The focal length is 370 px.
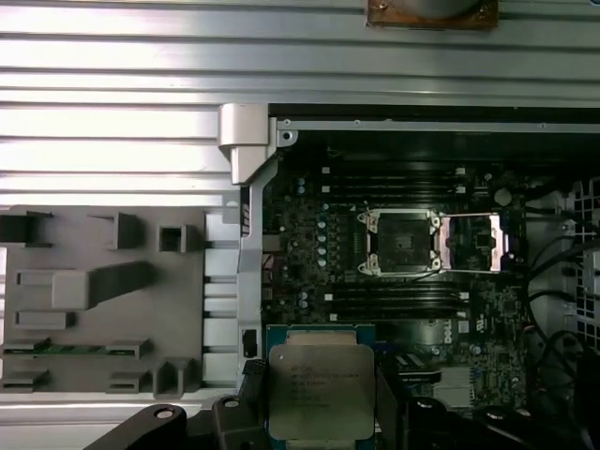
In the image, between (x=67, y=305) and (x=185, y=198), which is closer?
(x=67, y=305)

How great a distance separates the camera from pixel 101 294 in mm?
304

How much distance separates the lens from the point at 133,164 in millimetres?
426

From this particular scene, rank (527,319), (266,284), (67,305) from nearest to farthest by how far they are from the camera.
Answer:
(67,305) → (266,284) → (527,319)

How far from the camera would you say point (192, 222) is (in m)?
0.422

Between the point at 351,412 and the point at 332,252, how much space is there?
26.6 centimetres

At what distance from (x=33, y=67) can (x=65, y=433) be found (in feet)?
1.375

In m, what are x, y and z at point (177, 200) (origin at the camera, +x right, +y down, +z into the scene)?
(-0.138, -0.033, 0.427)

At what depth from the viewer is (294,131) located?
264 millimetres

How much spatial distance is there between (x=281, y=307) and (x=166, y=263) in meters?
0.139

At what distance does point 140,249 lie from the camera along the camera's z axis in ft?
1.373

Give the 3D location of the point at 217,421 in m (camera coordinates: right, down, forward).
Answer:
(-0.022, 0.052, 0.100)

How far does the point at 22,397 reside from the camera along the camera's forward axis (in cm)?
41.3

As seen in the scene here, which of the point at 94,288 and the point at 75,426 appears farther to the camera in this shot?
the point at 75,426

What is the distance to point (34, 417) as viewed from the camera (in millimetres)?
411

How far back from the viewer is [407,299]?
409 millimetres

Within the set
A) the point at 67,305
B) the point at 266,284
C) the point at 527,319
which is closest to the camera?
the point at 67,305

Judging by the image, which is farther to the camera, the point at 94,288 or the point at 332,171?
the point at 332,171

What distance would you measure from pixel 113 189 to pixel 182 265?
119mm

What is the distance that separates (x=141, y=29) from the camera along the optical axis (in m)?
0.430

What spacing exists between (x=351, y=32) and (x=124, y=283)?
14.84 inches

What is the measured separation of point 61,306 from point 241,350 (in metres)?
0.143

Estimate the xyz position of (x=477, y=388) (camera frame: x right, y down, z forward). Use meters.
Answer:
(0.201, 0.179, 0.413)
